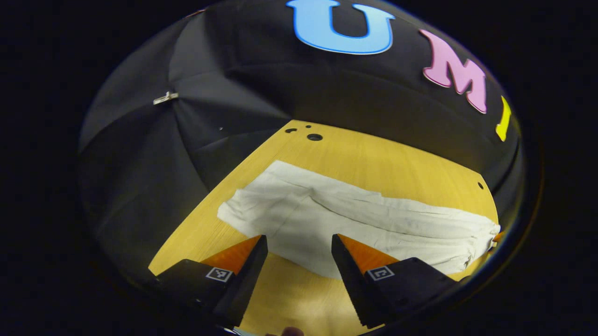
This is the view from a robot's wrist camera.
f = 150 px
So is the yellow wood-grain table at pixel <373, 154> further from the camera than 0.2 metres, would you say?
yes

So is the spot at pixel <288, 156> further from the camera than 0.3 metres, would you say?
yes

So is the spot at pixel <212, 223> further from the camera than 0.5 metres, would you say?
no

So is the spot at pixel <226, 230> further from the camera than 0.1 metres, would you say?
yes

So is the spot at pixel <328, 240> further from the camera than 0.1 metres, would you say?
yes

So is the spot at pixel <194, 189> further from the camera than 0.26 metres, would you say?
yes

